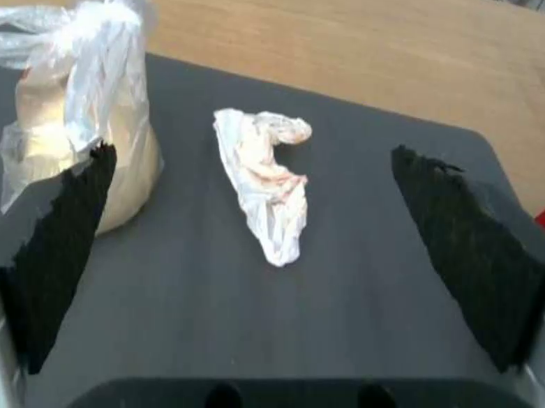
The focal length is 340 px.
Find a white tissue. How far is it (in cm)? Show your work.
Location: (270, 192)
Opposite edges: (256, 236), (263, 112)
Size in the image = √((263 − 256)² + (236 − 112)²) = 124 px
Physical size ≈ 8.2 cm
Distance from the camera = focal length × physical size ÷ size in the image = 340 × 8.2 ÷ 124 = 22.5 cm
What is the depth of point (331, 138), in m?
0.29
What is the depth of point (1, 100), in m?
0.24
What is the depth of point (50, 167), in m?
0.17
